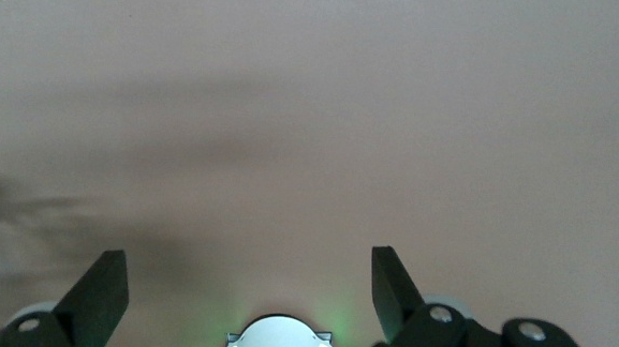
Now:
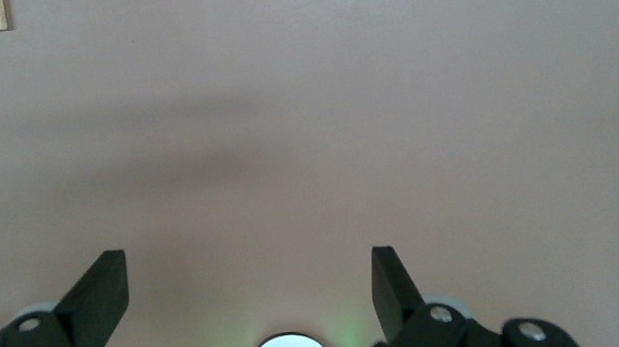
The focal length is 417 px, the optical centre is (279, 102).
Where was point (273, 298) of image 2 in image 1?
[263, 279]
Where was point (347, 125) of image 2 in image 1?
[345, 110]
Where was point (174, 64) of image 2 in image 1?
[171, 41]
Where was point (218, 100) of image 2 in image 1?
[215, 79]
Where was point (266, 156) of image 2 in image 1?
[262, 138]
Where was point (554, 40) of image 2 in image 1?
[565, 31]
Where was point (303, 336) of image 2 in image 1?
[291, 318]
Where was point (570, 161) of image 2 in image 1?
[573, 157]
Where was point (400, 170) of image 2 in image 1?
[398, 159]
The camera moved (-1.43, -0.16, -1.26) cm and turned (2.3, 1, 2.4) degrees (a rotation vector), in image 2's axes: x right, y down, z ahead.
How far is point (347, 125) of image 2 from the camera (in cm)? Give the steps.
Same point in image 1: (345, 110)
Lens distortion: small
With the camera's turn undone = (345, 110) rotated by (-2.3, -1, -2.4) degrees = (338, 124)
Disparity in x = 338 − 347 = -9 px, too small to triangulate
Depth by eye ≈ 64.8 cm
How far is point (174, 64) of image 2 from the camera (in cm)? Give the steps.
Same point in image 1: (171, 41)
Lens distortion: small
With the camera's turn undone = (171, 41) rotated by (-2.3, -1, -2.4) degrees = (162, 62)
Disparity in x = 162 − 174 = -12 px
Pixels from centre = 162 − 279 = -117 px
Depth = (focal length × move right − pixels from centre × move ahead) / disparity = (417 × (-1.43) − (-117) × (-1.26)) / (-12) = (-596.31 − 147.42) / (-12) = -743.73 / (-12) = 62.0 cm
